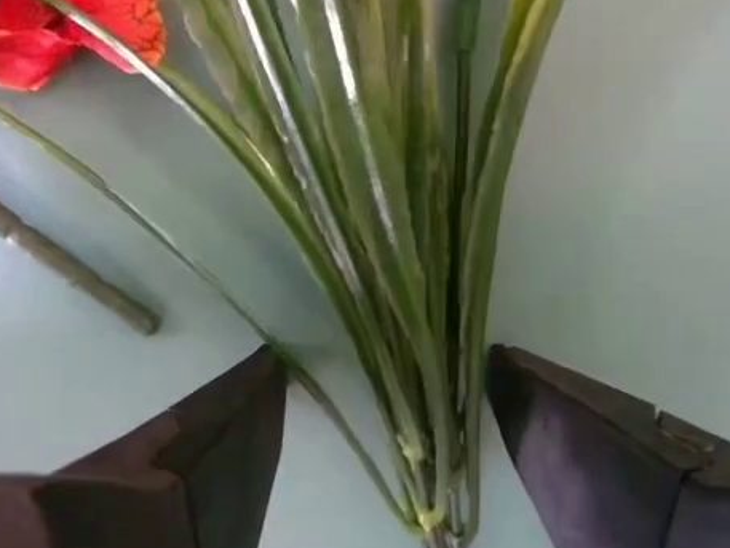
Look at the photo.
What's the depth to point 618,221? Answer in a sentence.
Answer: The distance from the camera to point 618,221 is 10.2 centimeters.
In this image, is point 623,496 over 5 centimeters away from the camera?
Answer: yes
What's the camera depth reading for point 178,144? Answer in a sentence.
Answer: From where the picture was taken, point 178,144 is about 9.7 centimeters away.
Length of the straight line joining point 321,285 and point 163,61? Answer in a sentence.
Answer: Point 321,285 and point 163,61 are 4.6 centimeters apart.
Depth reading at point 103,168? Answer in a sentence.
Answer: Point 103,168 appears at a camera distance of 9.8 centimeters.
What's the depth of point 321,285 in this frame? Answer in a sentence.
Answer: The distance from the camera to point 321,285 is 9.0 centimeters.
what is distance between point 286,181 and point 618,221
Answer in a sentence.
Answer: Between point 286,181 and point 618,221, the distance is 6.5 centimeters.
